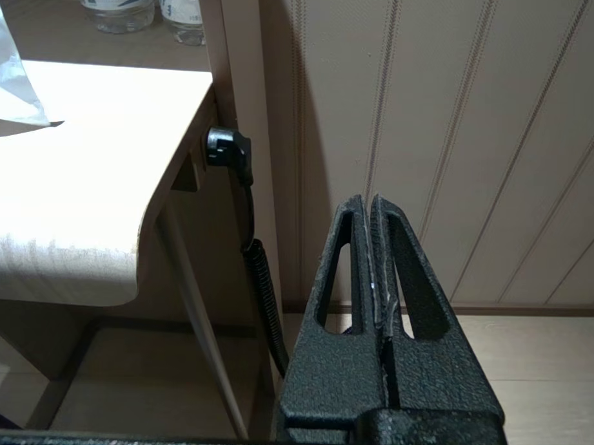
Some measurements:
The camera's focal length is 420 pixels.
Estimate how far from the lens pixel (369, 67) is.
About 59.5 centimeters
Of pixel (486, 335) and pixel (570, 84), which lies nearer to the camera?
Pixel (570, 84)
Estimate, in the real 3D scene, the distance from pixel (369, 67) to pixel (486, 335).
About 72.4 centimeters
